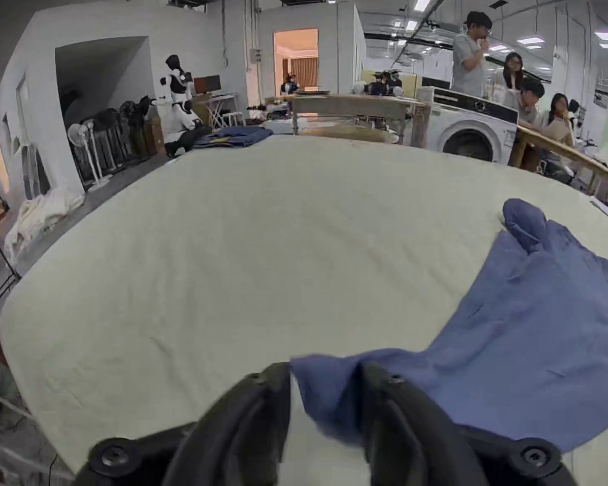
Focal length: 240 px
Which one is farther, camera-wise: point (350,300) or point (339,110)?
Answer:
point (339,110)
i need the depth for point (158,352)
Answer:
20.3 centimeters
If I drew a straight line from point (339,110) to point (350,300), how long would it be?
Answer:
144.1 centimeters
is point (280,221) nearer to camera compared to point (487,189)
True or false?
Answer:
true
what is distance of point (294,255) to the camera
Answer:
31.9 centimeters
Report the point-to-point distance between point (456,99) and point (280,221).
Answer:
134.6 centimeters
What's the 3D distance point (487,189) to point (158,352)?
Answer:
77.1 centimeters
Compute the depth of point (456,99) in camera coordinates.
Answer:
102.8 centimeters
